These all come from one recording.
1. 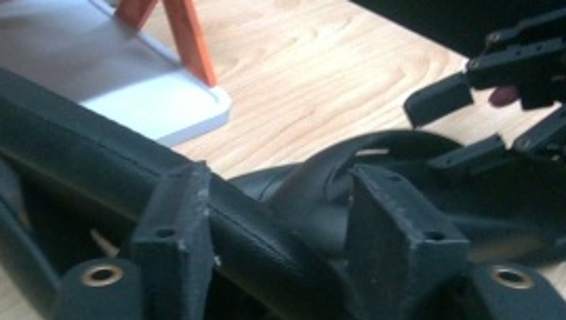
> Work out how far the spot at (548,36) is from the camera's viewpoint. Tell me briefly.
Somewhere near 28.4 cm.
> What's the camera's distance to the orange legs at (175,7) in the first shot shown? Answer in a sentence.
Its depth is about 35.3 cm.
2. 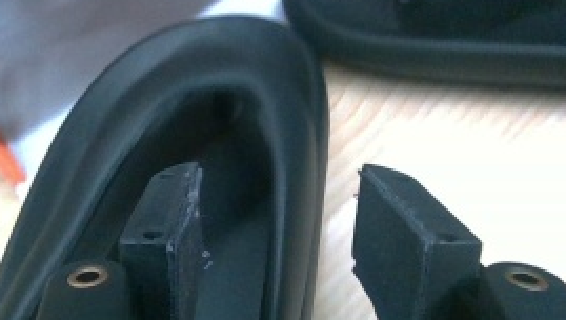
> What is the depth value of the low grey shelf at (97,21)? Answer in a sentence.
The depth is 27.0 cm.
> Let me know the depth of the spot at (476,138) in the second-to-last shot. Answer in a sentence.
It's about 39.6 cm away.
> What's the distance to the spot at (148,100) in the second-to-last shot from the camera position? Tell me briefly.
Close to 33.1 cm.
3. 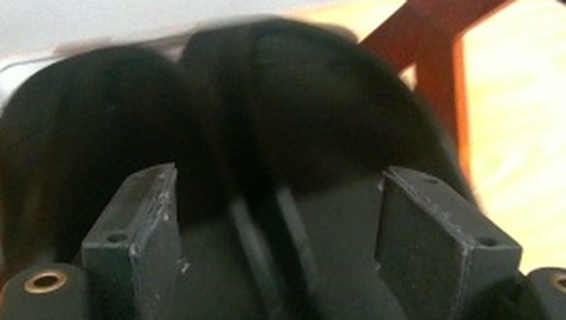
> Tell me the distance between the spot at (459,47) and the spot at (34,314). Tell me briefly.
Close to 23.7 cm.
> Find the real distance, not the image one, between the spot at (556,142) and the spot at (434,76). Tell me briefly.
12.2 cm or so.
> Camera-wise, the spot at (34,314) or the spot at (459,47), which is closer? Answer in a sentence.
The spot at (34,314) is closer.
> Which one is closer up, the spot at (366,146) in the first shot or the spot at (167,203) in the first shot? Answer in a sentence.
Pretty sure it's the spot at (167,203) in the first shot.
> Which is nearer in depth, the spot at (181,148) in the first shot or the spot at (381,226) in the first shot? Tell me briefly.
Should be the spot at (381,226) in the first shot.
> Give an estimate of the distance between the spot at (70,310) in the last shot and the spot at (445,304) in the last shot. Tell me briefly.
approx 6.3 cm
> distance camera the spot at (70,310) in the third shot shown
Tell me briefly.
5.9 cm or so.
